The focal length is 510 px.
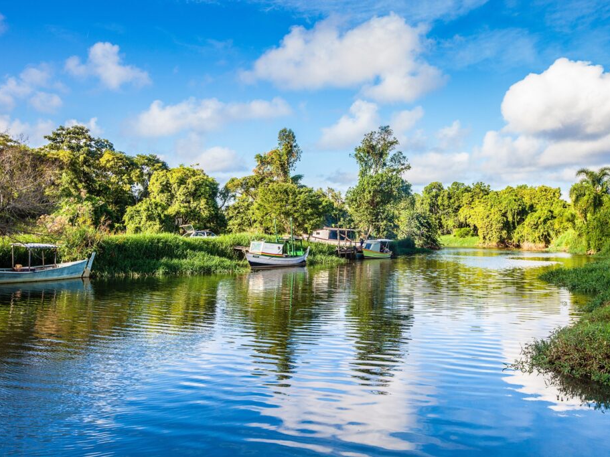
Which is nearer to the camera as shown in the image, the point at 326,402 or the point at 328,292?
the point at 326,402

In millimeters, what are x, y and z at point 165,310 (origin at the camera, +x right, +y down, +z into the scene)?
(-5144, 3022, 19114)

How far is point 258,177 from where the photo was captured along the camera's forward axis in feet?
223

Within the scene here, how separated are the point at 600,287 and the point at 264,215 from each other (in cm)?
3497

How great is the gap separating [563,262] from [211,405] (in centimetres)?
4507

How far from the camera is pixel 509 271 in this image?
1517 inches

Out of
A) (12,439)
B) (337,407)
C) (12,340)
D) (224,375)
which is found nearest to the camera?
(12,439)

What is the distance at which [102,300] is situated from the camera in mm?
21720

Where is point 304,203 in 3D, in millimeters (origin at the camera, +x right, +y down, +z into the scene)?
(-58, -2445, 50770)

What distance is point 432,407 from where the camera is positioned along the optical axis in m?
8.54

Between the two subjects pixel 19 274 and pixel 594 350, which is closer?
pixel 594 350

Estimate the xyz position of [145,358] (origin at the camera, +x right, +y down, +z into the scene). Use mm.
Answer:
(-3632, 2964, 11805)

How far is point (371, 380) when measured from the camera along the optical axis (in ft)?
33.0

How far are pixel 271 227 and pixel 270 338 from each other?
128 ft

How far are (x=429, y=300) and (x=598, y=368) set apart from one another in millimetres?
12637

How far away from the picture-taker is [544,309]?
1902cm

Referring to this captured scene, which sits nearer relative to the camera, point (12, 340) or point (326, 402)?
point (326, 402)

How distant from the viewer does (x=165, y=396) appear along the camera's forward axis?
9.08 meters

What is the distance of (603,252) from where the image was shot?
46.6m

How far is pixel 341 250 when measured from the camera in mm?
52292

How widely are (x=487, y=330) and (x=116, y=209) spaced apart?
46.1 meters

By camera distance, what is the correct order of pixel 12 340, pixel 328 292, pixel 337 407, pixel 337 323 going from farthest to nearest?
pixel 328 292 → pixel 337 323 → pixel 12 340 → pixel 337 407

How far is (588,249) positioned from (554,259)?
20.8 ft
